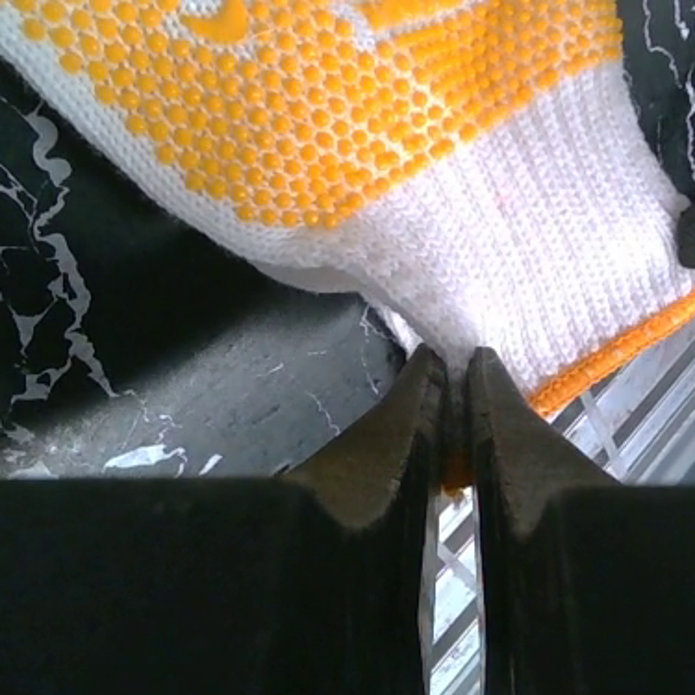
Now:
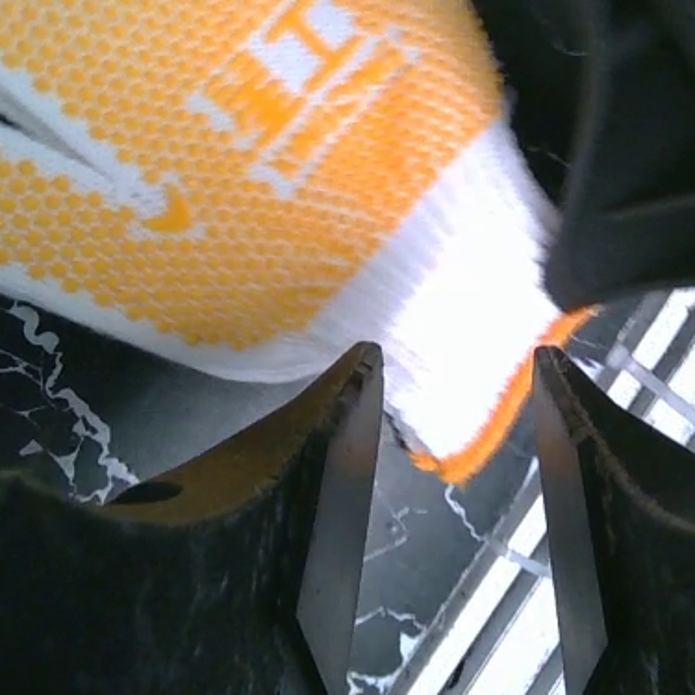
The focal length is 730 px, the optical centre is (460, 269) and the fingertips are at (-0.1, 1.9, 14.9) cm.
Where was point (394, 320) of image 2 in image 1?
[445, 246]
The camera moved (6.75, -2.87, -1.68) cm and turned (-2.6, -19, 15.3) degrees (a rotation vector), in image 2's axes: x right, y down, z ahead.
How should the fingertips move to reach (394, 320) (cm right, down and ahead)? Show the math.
Same point in image 1: (445, 246)
Lens distortion: small
Without the rotation = (445, 246) rotated by (2.6, 19, -15.3) degrees = (681, 182)
Parallax in x = 681 - 394 = 287 px
Pixels from centre = 681 - 460 = 221 px
Depth = (focal length * move right - pixels from centre * move ahead) / parallax = (730 * 6.75 - 221 * (-1.68)) / 287 = (4927.5 - (-371.28)) / 287 = 5298.78 / 287 = 18.5 cm
Right of the camera = (x - centre x) * depth / focal length = (394 - 460) * 18.5 / 730 = -1.7 cm
Down from the camera = (y - centre y) * depth / focal length = (320 - 269) * 18.5 / 730 = 1.3 cm
Offset = (right, down, depth) - fingertips = (-1.7, 1.3, 18.5) - (-0.1, 1.9, 14.9) = (-1.6, -0.6, 3.6) cm
Would closing now pinch that exact spot? no
